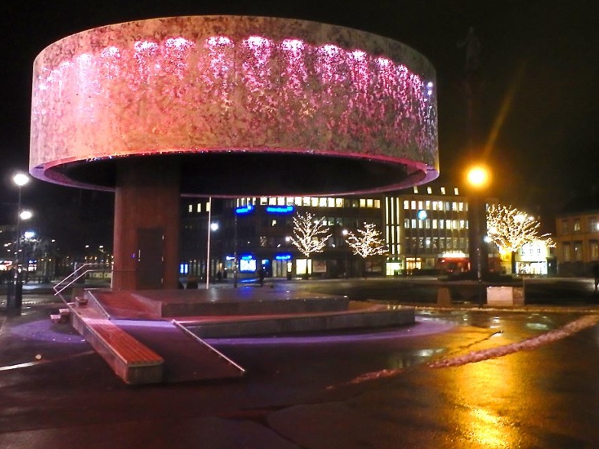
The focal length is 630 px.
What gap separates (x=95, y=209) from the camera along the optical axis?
80122 mm

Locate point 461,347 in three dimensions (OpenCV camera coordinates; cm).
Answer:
(377, 286, 1471)

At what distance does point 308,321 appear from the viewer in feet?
56.4

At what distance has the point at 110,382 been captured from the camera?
34.7ft

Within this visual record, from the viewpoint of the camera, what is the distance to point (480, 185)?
3705 cm

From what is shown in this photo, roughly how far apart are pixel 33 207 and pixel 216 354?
7034 centimetres

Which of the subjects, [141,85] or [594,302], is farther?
[594,302]

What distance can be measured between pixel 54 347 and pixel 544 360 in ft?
35.6

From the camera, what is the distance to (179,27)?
1826 centimetres

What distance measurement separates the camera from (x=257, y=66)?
18265mm

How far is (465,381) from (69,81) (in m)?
15.1

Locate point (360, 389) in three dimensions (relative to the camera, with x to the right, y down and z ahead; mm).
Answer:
(954, 2592, 9937)

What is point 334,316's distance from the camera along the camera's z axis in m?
17.7

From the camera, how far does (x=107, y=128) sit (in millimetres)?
18729

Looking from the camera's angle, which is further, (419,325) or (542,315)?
(542,315)

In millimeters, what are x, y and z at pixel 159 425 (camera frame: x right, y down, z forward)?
(-1731, 2487, 7899)

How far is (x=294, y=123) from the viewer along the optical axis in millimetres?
18308

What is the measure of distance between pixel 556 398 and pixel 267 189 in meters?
21.0

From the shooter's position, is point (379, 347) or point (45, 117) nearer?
point (379, 347)

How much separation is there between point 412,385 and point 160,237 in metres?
14.1

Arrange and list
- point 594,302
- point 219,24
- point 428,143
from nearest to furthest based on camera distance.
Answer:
point 219,24 < point 428,143 < point 594,302

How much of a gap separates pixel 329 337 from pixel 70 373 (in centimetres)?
683

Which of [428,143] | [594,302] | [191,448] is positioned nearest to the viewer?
[191,448]
